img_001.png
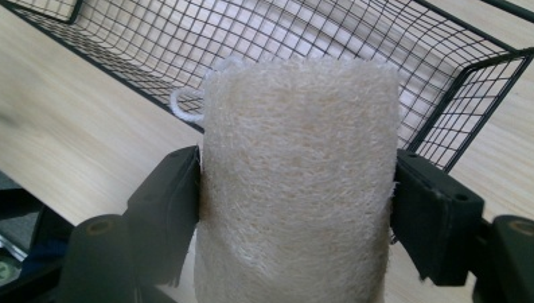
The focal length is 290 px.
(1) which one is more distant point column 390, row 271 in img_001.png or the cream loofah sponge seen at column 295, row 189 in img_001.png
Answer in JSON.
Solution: {"estimate": "point column 390, row 271 in img_001.png"}
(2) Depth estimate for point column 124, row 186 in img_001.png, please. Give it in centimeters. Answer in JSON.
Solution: {"estimate_cm": 31.8}
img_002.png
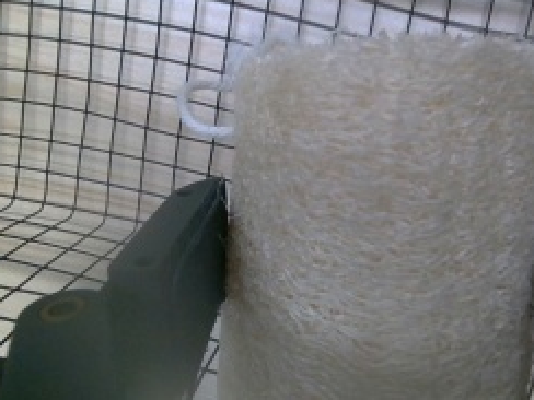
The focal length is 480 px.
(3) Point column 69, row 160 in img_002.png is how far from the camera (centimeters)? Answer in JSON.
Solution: {"estimate_cm": 19.8}
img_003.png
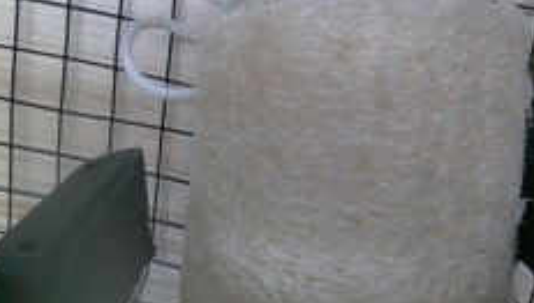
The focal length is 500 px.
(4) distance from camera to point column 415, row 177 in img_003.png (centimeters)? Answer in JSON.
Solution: {"estimate_cm": 6.0}
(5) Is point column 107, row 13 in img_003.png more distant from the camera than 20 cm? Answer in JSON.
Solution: {"estimate": false}
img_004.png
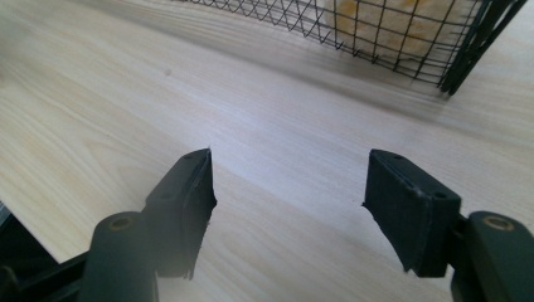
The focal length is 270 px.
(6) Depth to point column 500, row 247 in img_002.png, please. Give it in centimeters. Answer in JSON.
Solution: {"estimate_cm": 7.0}
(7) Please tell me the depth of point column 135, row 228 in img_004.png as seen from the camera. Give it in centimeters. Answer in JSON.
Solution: {"estimate_cm": 6.4}
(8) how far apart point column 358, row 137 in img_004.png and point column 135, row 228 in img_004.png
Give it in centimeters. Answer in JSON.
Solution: {"estimate_cm": 13.0}
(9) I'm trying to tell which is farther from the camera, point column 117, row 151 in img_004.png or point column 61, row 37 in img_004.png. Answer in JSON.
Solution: {"estimate": "point column 61, row 37 in img_004.png"}
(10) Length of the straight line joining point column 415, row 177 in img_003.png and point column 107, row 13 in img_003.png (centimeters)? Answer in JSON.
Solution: {"estimate_cm": 9.6}
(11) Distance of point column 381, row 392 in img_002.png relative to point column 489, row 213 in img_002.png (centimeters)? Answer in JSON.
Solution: {"estimate_cm": 3.2}
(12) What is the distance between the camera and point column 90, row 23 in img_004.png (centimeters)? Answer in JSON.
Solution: {"estimate_cm": 26.4}
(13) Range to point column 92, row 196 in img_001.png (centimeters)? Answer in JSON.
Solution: {"estimate_cm": 32.9}
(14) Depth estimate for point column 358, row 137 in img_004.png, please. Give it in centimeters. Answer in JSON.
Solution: {"estimate_cm": 15.9}
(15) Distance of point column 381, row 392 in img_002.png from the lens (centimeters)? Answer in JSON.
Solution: {"estimate_cm": 7.3}
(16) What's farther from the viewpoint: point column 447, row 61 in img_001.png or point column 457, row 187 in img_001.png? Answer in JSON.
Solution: {"estimate": "point column 447, row 61 in img_001.png"}
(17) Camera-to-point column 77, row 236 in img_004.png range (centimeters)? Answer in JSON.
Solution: {"estimate_cm": 18.1}
